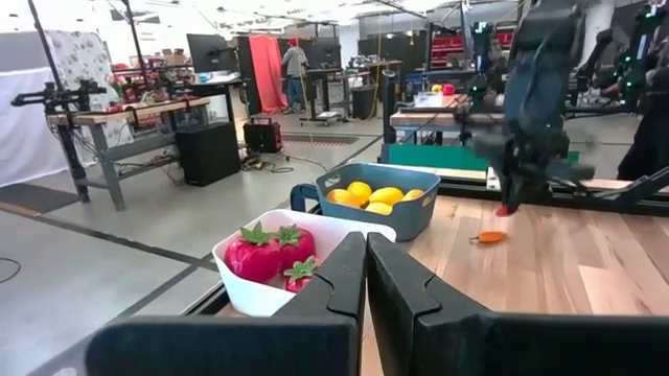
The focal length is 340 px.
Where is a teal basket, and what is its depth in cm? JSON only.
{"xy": [410, 217], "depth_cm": 52.4}
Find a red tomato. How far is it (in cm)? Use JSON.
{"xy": [252, 259], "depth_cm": 38.5}
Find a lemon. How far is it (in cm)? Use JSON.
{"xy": [379, 208], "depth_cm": 55.5}
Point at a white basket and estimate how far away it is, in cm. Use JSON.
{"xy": [258, 299], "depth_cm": 37.8}
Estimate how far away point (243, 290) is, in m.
0.38
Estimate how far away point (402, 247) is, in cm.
53.4
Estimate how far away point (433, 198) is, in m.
0.57
